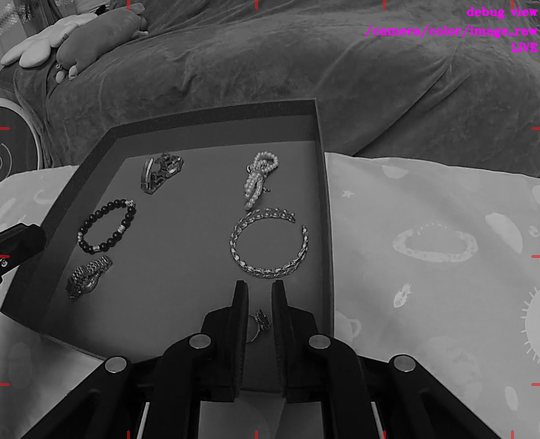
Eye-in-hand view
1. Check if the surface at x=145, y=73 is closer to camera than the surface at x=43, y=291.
No.
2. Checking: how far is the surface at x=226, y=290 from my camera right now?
Approx. 18.5 centimetres.
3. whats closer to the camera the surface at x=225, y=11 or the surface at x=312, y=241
The surface at x=312, y=241.
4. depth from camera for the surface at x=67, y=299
Approx. 18.8 centimetres.
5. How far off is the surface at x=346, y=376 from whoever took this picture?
Approx. 6.2 centimetres.
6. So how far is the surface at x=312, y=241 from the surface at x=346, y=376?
Approx. 14.1 centimetres.
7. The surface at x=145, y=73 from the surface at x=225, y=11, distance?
Approx. 43.9 centimetres.
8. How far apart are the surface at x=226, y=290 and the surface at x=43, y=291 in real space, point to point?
Approx. 17.3 centimetres.
